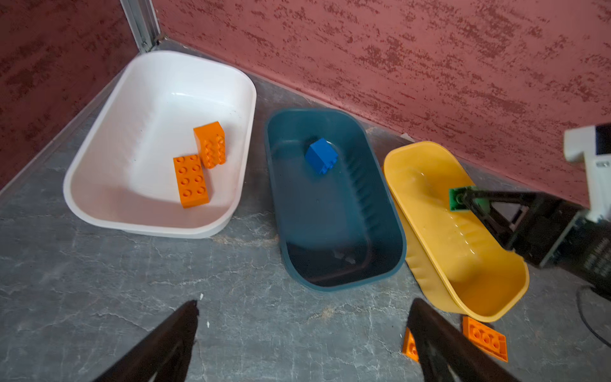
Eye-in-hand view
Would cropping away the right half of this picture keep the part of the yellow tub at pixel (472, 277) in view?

no

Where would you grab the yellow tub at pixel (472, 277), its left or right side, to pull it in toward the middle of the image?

left

